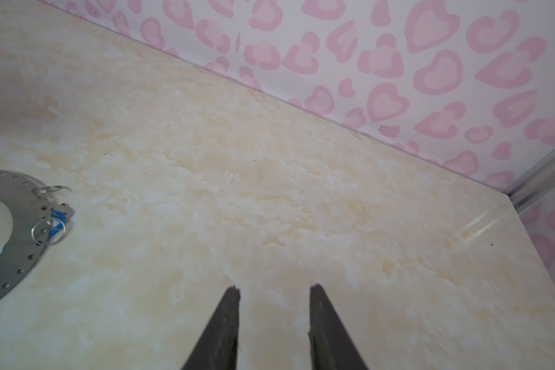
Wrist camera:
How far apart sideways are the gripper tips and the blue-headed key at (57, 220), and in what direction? For the blue-headed key at (57, 220): 0.212m to the left.
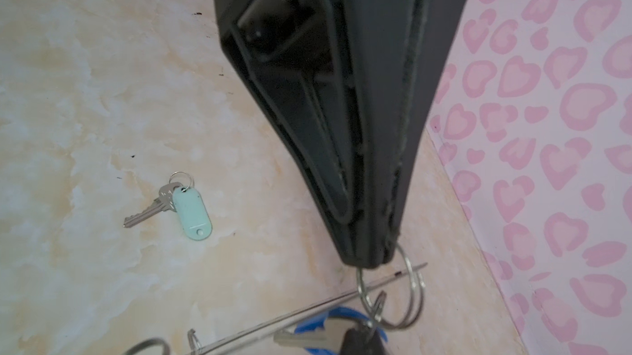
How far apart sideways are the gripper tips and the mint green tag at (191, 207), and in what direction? For the mint green tag at (191, 207): 0.150m to the left.
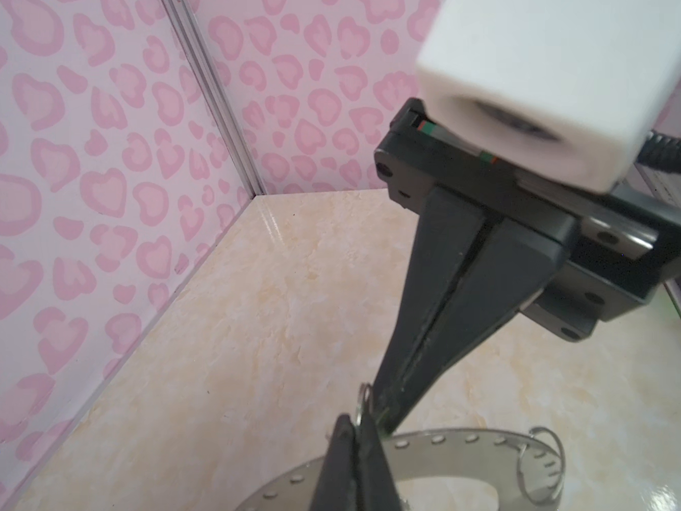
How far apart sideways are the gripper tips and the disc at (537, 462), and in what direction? For the disc at (537, 462): 0.055m to the right.
